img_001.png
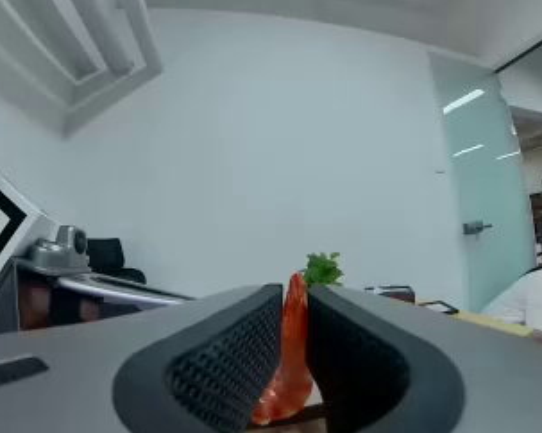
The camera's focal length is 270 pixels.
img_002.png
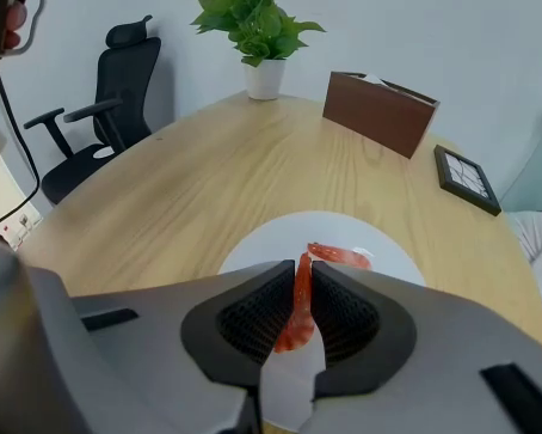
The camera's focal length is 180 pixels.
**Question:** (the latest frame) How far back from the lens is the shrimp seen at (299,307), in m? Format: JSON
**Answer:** {"answer_m": 0.11}

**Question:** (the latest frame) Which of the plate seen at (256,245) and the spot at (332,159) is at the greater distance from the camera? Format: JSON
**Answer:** {"answer": "spot at (332,159)"}

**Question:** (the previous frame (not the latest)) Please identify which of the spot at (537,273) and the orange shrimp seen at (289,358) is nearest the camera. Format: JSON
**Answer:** {"answer": "orange shrimp seen at (289,358)"}

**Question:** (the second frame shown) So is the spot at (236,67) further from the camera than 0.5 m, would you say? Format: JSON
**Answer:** {"answer": true}

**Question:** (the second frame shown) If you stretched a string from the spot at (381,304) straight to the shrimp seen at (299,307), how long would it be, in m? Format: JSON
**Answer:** {"answer_m": 0.06}

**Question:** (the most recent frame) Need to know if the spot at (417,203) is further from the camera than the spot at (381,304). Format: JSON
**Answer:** {"answer": true}

